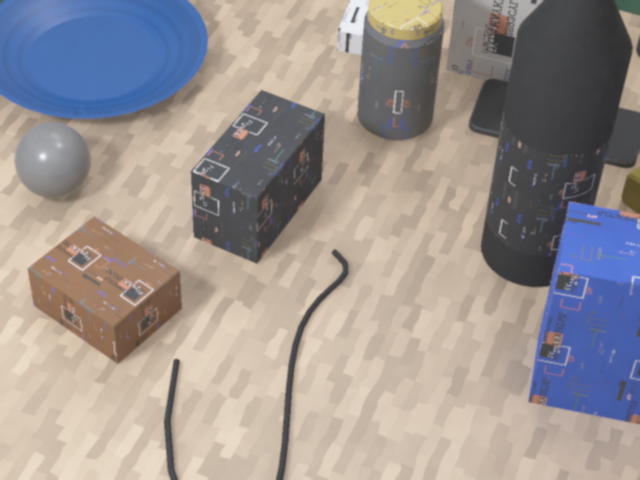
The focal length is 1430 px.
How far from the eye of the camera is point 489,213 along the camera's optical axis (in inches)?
47.48

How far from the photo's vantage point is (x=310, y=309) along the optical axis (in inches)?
46.73

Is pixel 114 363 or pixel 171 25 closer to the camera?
pixel 114 363

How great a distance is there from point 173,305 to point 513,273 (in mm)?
289

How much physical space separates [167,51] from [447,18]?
0.292 metres

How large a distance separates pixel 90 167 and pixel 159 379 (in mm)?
227

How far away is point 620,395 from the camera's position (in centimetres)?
110.4

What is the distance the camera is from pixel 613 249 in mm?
1036

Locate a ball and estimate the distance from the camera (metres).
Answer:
(52, 160), 1.225 metres

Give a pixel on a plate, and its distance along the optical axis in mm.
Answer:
[97,54], 1405 mm

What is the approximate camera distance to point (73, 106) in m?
1.342

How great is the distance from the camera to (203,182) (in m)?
1.188

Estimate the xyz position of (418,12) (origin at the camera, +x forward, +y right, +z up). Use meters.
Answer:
(1.255, 0.087, 0.200)

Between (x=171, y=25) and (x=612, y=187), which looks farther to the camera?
(x=171, y=25)

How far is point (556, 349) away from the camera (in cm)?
108.2

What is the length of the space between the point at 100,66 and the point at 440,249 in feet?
1.292

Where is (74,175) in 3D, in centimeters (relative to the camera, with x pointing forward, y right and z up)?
(123.8, -21.3, 5.6)

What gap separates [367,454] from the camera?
1096mm

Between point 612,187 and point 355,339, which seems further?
point 612,187
